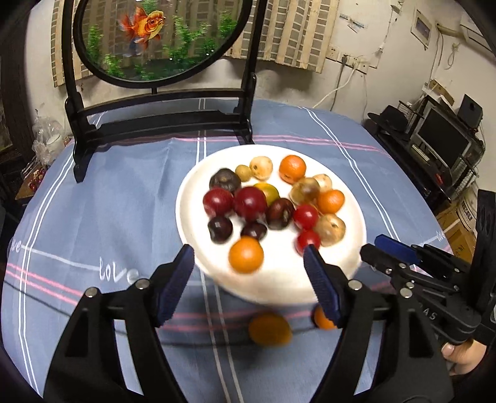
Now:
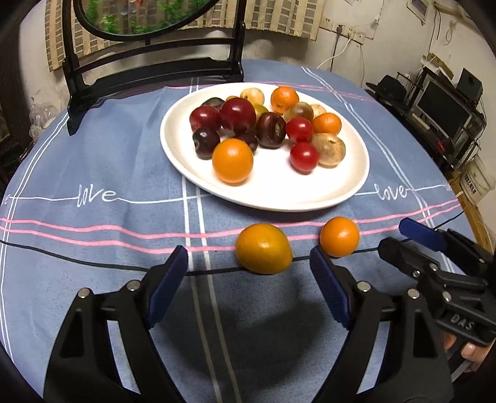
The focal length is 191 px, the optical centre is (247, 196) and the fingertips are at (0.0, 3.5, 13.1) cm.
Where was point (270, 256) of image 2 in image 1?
[276, 337]
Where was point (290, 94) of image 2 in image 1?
[298, 165]
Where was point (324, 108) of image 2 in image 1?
[329, 178]
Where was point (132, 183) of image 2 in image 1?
[151, 265]
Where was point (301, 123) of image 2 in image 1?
[308, 211]
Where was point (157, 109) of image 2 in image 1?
[166, 171]
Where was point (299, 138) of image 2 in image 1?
[305, 226]
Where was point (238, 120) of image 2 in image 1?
[250, 214]
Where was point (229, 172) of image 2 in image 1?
[243, 268]
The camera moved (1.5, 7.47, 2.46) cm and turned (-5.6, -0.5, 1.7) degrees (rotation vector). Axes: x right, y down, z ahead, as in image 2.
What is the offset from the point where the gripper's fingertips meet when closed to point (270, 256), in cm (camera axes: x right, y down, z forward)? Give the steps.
In image 1: (276, 337)
Lens distortion: too large to triangulate
Estimated depth ≈ 12.0 cm
Right of the camera = (x - centre x) × depth / focal length = (270 - 247) × 12.0 / 191 = 1.4 cm
Down from the camera = (y - centre y) × depth / focal length = (256 - 196) × 12.0 / 191 = 3.8 cm
From the fingertips = (right, down, depth) - fingertips = (1.4, 3.8, 12.0) - (0.0, 3.5, 13.1) = (1.4, 0.3, -1.1) cm
Between the fingers? yes
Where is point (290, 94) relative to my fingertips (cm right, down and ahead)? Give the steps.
In image 1: (298, 165)
Lens distortion: too large to triangulate
Estimated depth ≈ 25.0 cm
Right of the camera ≈ 6.4 cm
Down from the camera ≈ -15.3 cm
From the fingertips = (right, down, depth) - fingertips = (6.4, -15.3, 25.0) - (0.0, 3.5, 13.1) = (6.4, -18.8, 11.9) cm
Between the fingers? no
